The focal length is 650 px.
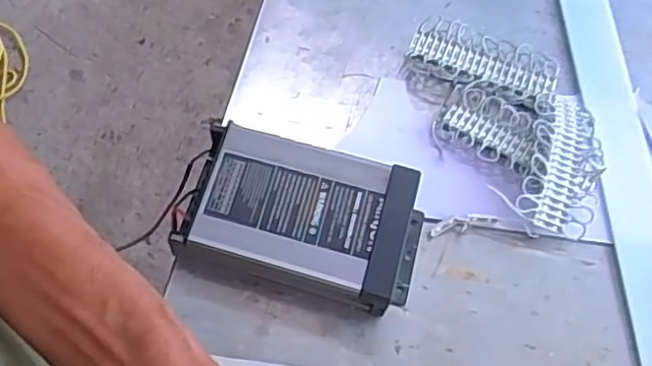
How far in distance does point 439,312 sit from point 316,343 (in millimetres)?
103

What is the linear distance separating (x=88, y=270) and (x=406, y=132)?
0.36 metres

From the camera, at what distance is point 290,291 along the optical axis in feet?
1.72

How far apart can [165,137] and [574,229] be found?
102.8cm

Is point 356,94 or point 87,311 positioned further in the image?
point 356,94

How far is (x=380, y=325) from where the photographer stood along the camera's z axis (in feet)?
1.71

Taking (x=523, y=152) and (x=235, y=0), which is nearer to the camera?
(x=523, y=152)

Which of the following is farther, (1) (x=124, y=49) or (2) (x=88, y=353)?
(1) (x=124, y=49)

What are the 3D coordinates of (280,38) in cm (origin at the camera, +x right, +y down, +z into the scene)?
(-4.5, -14.2, 63.6)

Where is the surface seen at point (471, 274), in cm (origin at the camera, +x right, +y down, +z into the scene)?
(11.9, 7.5, 54.7)

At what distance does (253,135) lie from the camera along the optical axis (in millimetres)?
527

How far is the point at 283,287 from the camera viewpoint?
0.52 m

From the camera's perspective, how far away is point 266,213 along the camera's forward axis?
50.1cm

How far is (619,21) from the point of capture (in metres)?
0.71

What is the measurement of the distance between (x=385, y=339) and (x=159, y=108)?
1049 mm

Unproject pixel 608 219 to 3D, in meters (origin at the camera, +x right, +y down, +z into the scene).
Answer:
(0.238, 0.031, 0.573)

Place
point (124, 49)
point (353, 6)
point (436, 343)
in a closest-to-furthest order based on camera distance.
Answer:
point (436, 343) → point (353, 6) → point (124, 49)

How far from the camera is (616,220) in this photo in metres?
0.58

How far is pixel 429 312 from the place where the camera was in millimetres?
531

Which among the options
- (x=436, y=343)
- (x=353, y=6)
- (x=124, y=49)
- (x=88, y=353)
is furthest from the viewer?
(x=124, y=49)

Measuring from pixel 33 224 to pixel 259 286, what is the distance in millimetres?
243

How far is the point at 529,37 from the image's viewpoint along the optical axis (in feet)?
2.15

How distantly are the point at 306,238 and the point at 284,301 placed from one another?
64mm
